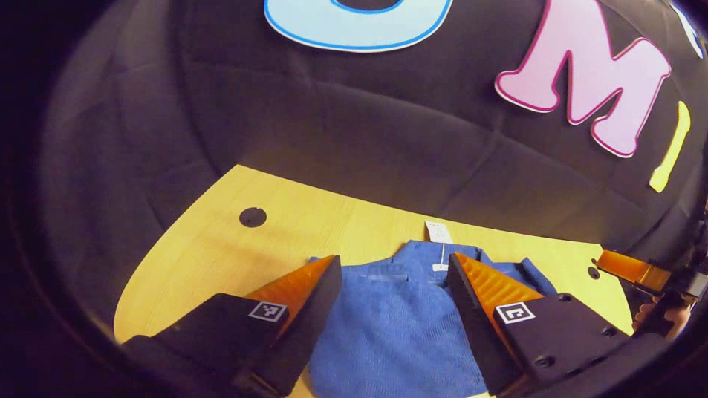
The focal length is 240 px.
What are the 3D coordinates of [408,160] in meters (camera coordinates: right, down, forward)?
(0.096, -0.079, 0.411)

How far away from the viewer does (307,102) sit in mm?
375

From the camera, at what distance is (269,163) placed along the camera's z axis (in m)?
0.505

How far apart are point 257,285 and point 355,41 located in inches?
17.00

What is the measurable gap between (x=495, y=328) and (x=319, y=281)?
8.8 cm

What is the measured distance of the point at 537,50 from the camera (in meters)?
0.201

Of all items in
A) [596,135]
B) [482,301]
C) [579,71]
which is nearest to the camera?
[482,301]

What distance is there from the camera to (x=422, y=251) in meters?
0.389

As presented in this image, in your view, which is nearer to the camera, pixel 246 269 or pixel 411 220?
pixel 246 269

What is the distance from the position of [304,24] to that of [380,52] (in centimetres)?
13.2

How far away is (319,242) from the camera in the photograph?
0.404 meters

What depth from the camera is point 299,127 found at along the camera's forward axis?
419mm

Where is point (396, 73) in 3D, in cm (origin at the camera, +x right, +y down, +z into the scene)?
(5.7, -21.3, 30.4)

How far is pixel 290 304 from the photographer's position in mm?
96

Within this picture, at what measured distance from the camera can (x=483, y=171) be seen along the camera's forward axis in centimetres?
37.2

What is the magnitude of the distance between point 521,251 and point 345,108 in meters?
0.494

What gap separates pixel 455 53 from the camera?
256 mm

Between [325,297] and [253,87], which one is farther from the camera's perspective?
[253,87]

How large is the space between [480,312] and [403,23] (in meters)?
0.370

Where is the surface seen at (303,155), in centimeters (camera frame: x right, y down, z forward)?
(-10.4, -9.7, 46.7)

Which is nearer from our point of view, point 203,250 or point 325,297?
point 325,297

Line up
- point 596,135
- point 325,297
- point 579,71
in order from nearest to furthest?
point 325,297
point 579,71
point 596,135

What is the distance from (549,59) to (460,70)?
152 millimetres
